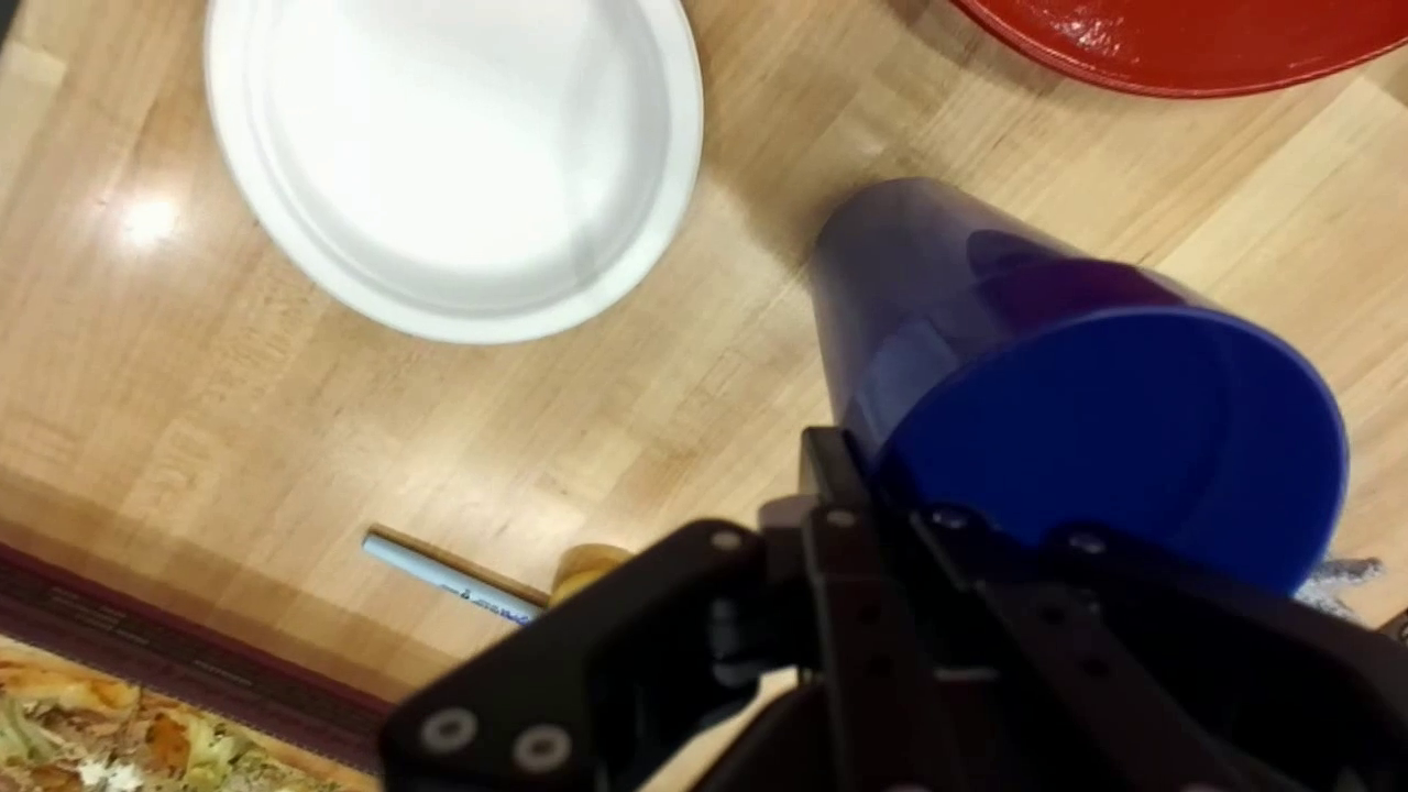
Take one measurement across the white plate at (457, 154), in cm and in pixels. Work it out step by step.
True size ≈ 15.0 cm
Edges: (230, 172), (696, 172)
Apparent size = 696 − 230 = 466 px
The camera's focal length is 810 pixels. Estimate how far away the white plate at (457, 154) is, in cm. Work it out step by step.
Depth = focal length × true size / apparent size = 810 × 15.0 / 466 = 26.1 cm
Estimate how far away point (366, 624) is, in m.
0.373
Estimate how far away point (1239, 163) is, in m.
0.287
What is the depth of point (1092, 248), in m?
0.300
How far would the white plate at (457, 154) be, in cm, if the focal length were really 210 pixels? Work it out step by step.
Depth = focal length × true size / apparent size = 210 × 15.0 / 466 = 6.8 cm
